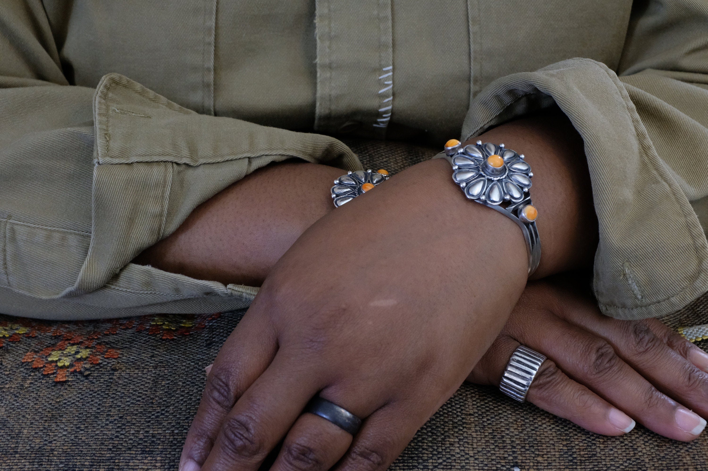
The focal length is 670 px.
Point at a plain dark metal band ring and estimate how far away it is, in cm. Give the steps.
Position in the image: (334, 414)
Endpoints: (309, 401), (359, 427)
Span in pixels = √((359 − 309)² + (427 − 401)²) = 56 px
True span ≈ 2.0 cm
Distance from the camera = focal length × true span ÷ span in pixels = 670 × 2.0 ÷ 56 = 23.9 cm
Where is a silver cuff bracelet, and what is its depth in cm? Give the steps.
Position in the image: (498, 185)
Endpoints: (454, 139), (540, 259)
Span in pixels = √((540 − 454)² + (259 − 139)²) = 148 px
True span ≈ 6.0 cm
Distance from the camera = focal length × true span ÷ span in pixels = 670 × 6.0 ÷ 148 = 27.2 cm
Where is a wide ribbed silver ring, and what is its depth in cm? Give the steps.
Position in the image: (520, 372)
Endpoints: (509, 396), (532, 350)
Span in pixels = √((532 − 509)² + (396 − 350)²) = 51 px
True span ≈ 2.3 cm
Distance from the camera = focal length × true span ÷ span in pixels = 670 × 2.3 ÷ 51 = 30.2 cm
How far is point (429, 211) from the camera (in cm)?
26.5
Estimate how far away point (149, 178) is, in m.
0.289
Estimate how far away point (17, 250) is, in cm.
30.1
